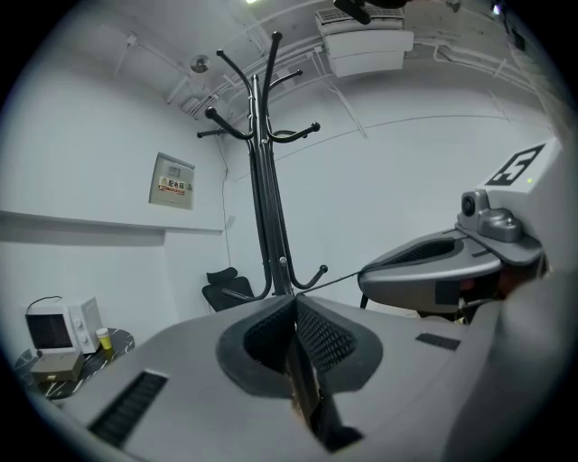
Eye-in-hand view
Along the viewing direction, how far away is the spot at pixel (252, 239), in millimeters? A rough figure will do.
1466
The spot at pixel (234, 172) is less than 1000 millimeters from camera, true?
Nope
From the camera's point of view, which is nearer: the spot at pixel (388, 148) or the spot at pixel (311, 105)?
spot at pixel (388, 148)
What distance separates the spot at pixel (359, 198) from the camera, in millimeters? A rough figure will do.
1084
I want to know how far the spot at pixel (179, 290) is from the camera. Give it in millimeters. A rough figure will do.
969
How distant is the spot at pixel (252, 239) from the spot at pixel (234, 172), in millimeters? A rough figure will do.
951
